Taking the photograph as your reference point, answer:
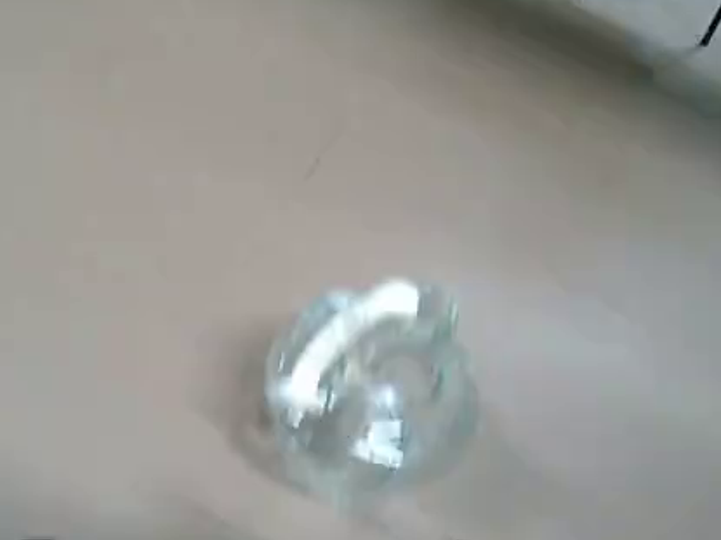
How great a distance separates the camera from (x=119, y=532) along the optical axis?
22.1cm

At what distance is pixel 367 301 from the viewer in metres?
0.20

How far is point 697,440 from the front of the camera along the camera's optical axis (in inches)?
12.94

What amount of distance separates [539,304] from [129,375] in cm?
20.7

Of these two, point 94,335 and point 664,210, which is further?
point 664,210

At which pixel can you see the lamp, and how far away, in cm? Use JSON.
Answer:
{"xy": [370, 395], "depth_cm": 25.0}

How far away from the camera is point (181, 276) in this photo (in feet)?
0.98

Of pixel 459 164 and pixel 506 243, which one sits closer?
pixel 506 243

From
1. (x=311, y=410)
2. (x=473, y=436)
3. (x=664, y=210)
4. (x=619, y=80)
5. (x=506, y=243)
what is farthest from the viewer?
(x=619, y=80)

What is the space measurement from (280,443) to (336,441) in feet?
0.09

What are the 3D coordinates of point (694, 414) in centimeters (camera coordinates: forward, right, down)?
(33.8, 16.2, 7.1)

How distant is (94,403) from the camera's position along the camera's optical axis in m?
0.25

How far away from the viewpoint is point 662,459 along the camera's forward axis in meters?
0.32

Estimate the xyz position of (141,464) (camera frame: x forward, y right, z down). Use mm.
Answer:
(239, -81, 72)

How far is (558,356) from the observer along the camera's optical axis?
33.6cm

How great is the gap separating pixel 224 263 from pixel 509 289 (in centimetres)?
14.7

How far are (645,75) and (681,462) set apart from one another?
0.33 m

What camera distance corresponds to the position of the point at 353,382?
0.23 m
